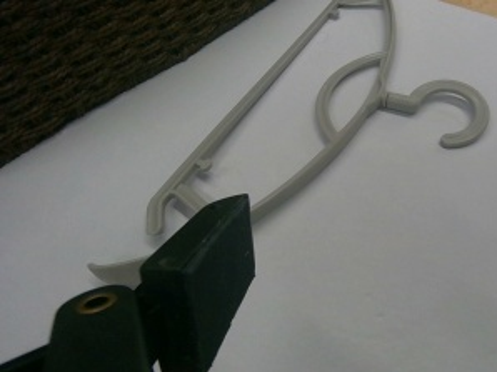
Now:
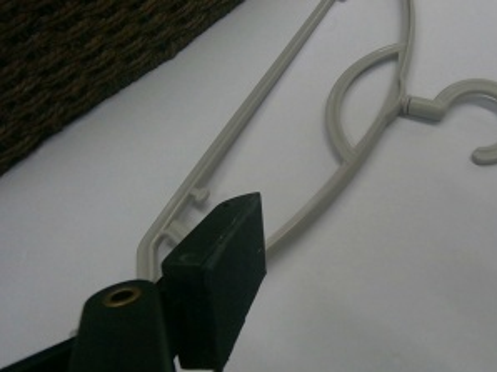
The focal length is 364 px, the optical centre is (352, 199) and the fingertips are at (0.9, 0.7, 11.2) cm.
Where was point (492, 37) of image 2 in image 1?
[461, 49]
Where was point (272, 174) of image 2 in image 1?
[268, 152]
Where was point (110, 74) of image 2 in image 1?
[130, 69]
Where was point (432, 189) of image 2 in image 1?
[405, 166]
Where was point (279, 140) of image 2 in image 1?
[275, 126]
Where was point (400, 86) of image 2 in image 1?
[380, 85]
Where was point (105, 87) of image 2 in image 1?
[125, 80]
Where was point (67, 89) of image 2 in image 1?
[93, 79]
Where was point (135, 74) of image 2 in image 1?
[152, 71]
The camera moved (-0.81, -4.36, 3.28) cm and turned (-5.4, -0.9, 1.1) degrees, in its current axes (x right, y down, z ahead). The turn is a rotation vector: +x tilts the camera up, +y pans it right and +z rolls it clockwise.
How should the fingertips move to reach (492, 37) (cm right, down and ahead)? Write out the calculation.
Same point in image 1: (461, 49)
Lens distortion: small
Corrected for the turn = (461, 49) rotated by (5.4, 0.9, -1.1) degrees = (469, 4)
Shift in y = 4 - 37 = -33 px
Pixels from centre = 4 - 199 = -195 px
Depth = (focal length × move down - pixels from centre × move ahead) / shift = (364 × (-4.36) - (-195) × 3.28) / (-33) = (-1587.04 - (-639.6)) / (-33) = -947.44 / (-33) = 28.7 cm
Right of the camera ≈ 11.2 cm
Down from the camera ≈ -13.0 cm
From the fingertips = (right, down, depth) - fingertips = (11.2, -13.0, 28.7) - (0.9, 0.7, 11.2) = (10.3, -13.7, 17.5) cm
Is that point where the fingertips would close? no
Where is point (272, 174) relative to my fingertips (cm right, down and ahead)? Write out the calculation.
Same point in image 1: (268, 152)
Lens distortion: small
Corrected for the turn = (268, 152) rotated by (5.4, 0.9, -1.1) degrees = (271, 118)
Shift in y = 118 - 174 = -56 px
Pixels from centre = 118 - 199 = -81 px
Depth = (focal length × move down - pixels from centre × move ahead) / shift = (364 × (-4.36) - (-81) × 3.28) / (-56) = (-1587.04 - (-265.68)) / (-56) = -1321.36 / (-56) = 23.6 cm
Right of the camera = (x - centre x) × depth / focal length = (272 - 352) × 23.6 / 364 = -5.2 cm
Down from the camera = (y - centre y) × depth / focal length = (174 - 199) × 23.6 / 364 = -1.6 cm
From the fingertips = (right, down, depth) - fingertips = (-5.2, -1.6, 23.6) - (0.9, 0.7, 11.2) = (-6.1, -2.3, 12.4) cm
Is that point where the fingertips would close? no
